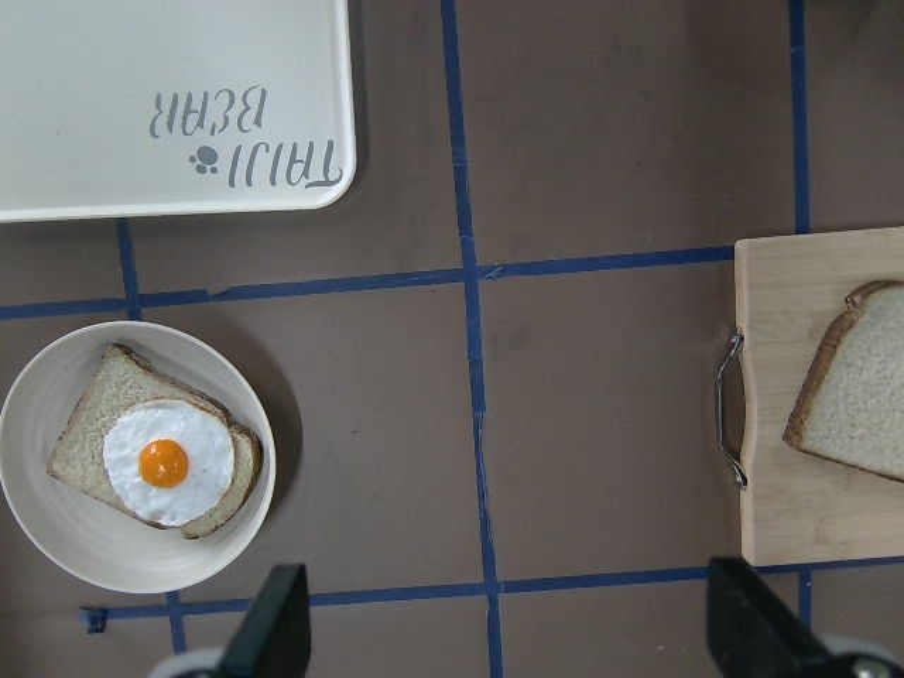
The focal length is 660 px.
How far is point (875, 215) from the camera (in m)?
0.460
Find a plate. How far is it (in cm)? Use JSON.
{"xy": [95, 543], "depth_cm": 48.2}
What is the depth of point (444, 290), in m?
0.470
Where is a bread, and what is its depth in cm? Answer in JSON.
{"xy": [123, 382], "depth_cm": 45.9}
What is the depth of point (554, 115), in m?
0.454
